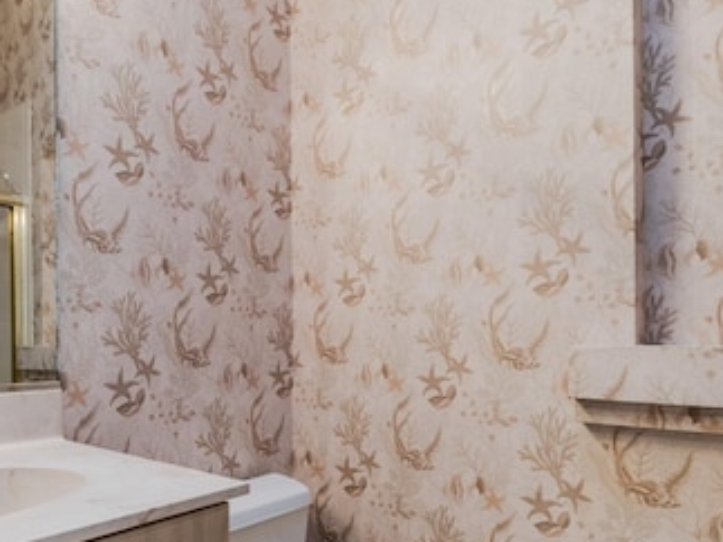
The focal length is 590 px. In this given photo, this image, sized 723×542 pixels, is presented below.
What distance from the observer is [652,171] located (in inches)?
49.9

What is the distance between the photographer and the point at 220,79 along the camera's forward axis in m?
1.51

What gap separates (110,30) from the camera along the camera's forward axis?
1.28 m

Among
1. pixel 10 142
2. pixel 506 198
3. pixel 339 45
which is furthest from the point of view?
pixel 339 45

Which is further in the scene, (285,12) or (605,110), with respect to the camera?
(285,12)

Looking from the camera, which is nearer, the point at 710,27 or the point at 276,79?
the point at 710,27

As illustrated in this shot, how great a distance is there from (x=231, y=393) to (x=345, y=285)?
411mm

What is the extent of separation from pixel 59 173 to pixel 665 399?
1.22 m

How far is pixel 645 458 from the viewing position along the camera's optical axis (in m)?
1.16

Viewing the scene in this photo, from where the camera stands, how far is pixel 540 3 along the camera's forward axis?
4.40 feet

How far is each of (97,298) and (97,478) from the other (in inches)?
18.7

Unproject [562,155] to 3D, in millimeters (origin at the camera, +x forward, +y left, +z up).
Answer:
(1286, -398, 223)

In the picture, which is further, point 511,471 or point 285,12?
point 285,12

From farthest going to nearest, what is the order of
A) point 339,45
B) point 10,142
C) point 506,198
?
point 339,45 > point 506,198 > point 10,142

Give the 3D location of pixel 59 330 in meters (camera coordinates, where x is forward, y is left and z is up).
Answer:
(1.11, 0.61, -0.12)

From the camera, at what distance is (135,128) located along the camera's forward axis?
4.25ft

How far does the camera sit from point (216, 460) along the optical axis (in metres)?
1.39

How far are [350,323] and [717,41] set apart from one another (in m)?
0.94

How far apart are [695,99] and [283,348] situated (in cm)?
107

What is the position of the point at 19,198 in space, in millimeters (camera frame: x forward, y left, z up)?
(1116, 675, 140)

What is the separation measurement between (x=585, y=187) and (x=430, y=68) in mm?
477

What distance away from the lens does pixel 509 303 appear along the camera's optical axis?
1.32 m

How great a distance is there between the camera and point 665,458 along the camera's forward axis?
45.1 inches
